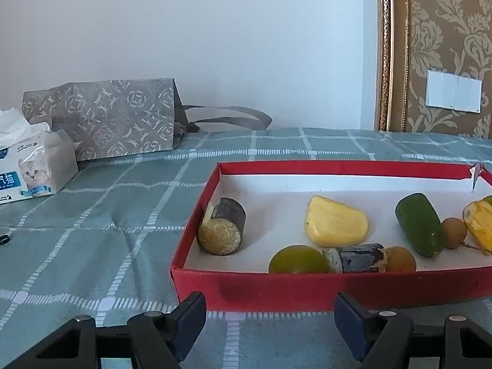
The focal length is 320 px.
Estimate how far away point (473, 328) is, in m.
0.081
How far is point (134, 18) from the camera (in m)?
0.625
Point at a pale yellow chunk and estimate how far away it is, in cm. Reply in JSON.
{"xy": [334, 222], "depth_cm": 24.6}
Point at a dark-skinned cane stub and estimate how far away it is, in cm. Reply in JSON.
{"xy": [222, 227], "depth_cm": 23.4}
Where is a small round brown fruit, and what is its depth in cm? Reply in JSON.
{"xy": [454, 233], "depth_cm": 23.8}
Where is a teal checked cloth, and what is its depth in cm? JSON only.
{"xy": [59, 235], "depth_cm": 27.1}
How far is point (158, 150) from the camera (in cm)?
46.4
